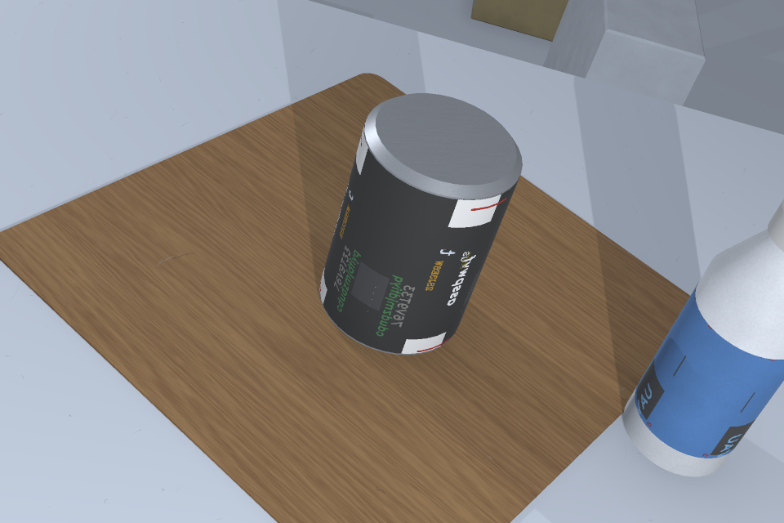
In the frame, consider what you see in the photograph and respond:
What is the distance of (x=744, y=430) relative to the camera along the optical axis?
525 millimetres

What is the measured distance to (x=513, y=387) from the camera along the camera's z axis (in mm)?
556

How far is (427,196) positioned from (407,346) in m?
0.09

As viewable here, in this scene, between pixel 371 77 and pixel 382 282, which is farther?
pixel 371 77

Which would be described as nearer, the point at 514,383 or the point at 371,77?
the point at 514,383

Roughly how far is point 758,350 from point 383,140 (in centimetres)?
18.5

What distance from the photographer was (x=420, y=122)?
1.668 feet

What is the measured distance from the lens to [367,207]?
50.3cm

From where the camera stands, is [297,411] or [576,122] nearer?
[297,411]

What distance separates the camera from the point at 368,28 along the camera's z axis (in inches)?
30.44

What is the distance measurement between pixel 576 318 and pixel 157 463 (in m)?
0.24

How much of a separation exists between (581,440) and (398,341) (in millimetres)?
100

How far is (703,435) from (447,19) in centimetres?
228.9

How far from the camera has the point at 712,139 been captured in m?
0.78

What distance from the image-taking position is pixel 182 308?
0.54 m

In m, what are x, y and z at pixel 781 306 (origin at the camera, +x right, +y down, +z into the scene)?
(0.164, 0.019, 0.472)

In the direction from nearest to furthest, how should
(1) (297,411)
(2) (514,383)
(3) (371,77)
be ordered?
1. (1) (297,411)
2. (2) (514,383)
3. (3) (371,77)

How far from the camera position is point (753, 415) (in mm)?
517

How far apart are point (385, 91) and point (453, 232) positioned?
246 millimetres

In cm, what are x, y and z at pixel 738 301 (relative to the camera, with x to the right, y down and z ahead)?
(14.8, 1.7, 47.8)

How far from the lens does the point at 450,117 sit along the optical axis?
51.7cm

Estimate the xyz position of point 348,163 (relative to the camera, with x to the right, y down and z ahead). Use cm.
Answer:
(-2.6, -5.7, 65.6)

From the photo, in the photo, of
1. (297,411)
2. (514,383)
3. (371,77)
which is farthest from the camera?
(371,77)
